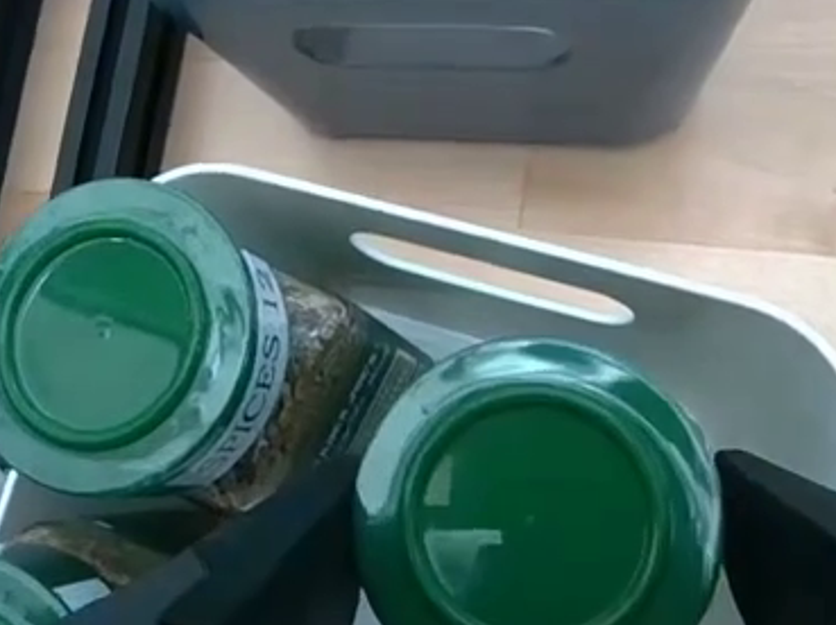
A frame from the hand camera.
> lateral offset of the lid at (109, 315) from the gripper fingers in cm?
5.8 centimetres left
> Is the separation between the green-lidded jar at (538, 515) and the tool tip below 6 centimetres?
yes
